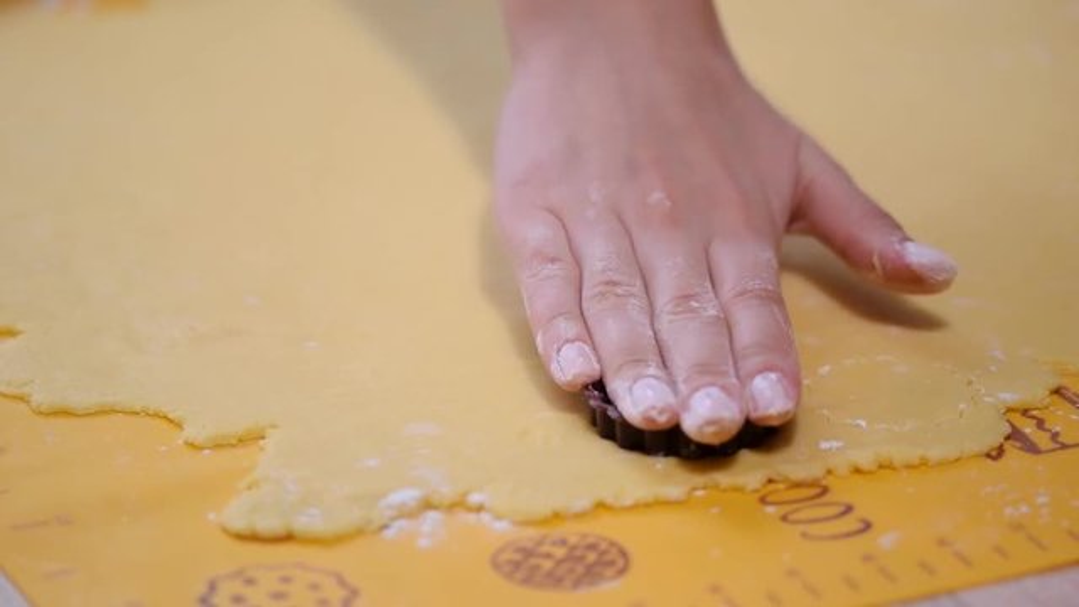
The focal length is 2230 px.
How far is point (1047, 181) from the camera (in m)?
0.871
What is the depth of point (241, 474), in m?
0.670
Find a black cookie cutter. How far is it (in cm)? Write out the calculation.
Location: (663, 437)
Edges: (592, 418), (757, 445)
Span in the image = sqrt((757 - 592)^2 + (445 - 418)^2) = 167 px
Physical span ≈ 5.0 cm
Distance from the camera = focal length * physical span / span in the image = 2230 * 5.0 / 167 = 66.8 cm
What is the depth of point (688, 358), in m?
0.674
